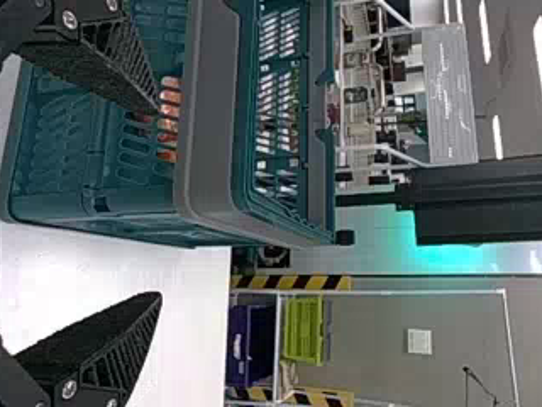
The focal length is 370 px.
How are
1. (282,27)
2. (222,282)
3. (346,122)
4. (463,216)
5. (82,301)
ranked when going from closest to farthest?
(82,301) < (282,27) < (222,282) < (463,216) < (346,122)

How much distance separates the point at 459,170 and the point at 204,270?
117.5 cm

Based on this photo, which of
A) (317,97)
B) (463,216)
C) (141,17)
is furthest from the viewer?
(463,216)

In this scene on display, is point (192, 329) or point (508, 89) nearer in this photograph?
point (192, 329)

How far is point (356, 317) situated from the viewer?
206.9 centimetres

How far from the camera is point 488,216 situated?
1.335 metres

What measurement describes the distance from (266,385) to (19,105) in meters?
1.934

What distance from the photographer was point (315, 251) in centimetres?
226.2

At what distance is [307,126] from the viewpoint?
22.62 inches

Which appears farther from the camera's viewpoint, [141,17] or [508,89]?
[508,89]

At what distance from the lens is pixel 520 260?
6.008 ft

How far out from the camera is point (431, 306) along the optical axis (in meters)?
1.927

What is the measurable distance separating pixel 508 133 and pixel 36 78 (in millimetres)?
5282

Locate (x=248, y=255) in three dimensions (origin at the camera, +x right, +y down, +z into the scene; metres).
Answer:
(-0.142, 0.334, 2.406)

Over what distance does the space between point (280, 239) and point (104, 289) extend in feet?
0.737

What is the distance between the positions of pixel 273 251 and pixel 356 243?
0.527m

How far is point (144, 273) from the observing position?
1.750 ft

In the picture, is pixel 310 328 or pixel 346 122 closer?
pixel 346 122

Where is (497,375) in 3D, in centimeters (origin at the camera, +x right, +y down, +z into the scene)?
(112.9, 86.1, 173.0)

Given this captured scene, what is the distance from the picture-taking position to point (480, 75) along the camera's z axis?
187.86 inches

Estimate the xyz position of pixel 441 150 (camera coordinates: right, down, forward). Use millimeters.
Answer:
(732, -230, 1518)

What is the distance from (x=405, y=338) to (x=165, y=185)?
1.989 meters

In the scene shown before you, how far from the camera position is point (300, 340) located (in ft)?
6.104
